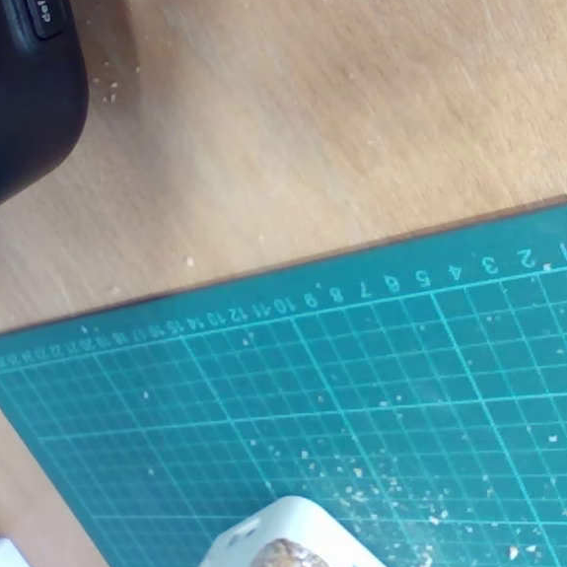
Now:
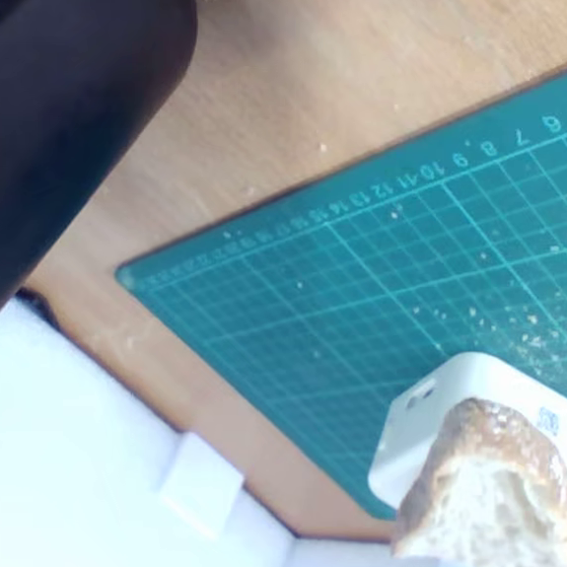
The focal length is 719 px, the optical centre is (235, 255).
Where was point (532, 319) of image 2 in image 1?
[358, 472]
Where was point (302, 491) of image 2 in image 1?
out of view
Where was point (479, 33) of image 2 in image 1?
[340, 187]
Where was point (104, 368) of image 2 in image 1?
out of view
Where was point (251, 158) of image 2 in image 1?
[122, 257]
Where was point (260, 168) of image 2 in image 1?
[129, 269]
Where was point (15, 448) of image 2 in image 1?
out of view
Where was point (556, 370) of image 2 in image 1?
[374, 529]
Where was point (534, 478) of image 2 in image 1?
out of view
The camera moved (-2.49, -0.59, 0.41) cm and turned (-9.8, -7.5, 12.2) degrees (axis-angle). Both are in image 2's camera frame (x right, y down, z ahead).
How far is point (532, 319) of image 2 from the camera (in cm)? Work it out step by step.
Same point in image 1: (358, 472)
Lens distortion: small
Corrected for the turn = (358, 472) rotated by (9.8, 7.5, -12.2) degrees = (482, 309)
Disparity in x = 482 - 532 = -50 px
Pixels from centre = 482 - 235 = 247 px
Depth = (focal length × move right - pixels from centre × move ahead) / disparity = (719 × (-2.49) - 247 × 0.41) / (-50) = (-1790.31 - 101.27) / (-50) = -1891.58 / (-50) = 37.8 cm
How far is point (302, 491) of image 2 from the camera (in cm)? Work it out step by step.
Same point in image 1: out of view, so can't triangulate
Estimated depth ≈ 65.7 cm
